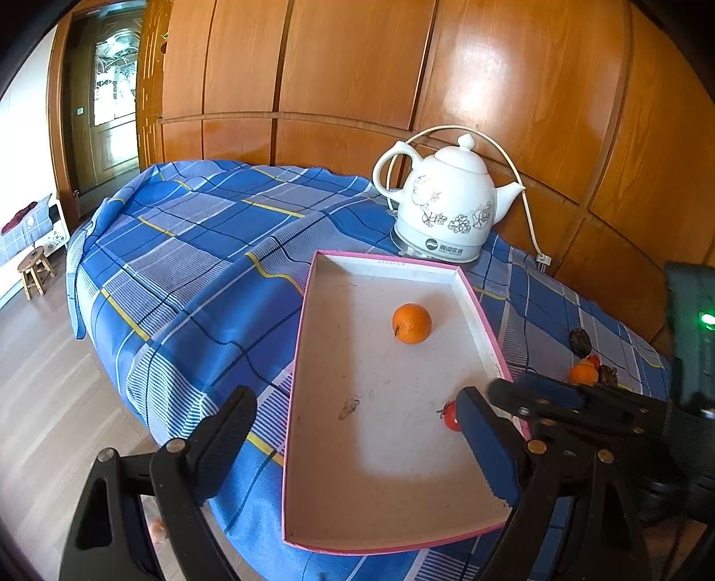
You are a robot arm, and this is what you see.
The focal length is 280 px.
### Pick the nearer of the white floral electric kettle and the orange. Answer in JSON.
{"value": "orange"}

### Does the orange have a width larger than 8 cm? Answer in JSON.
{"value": false}

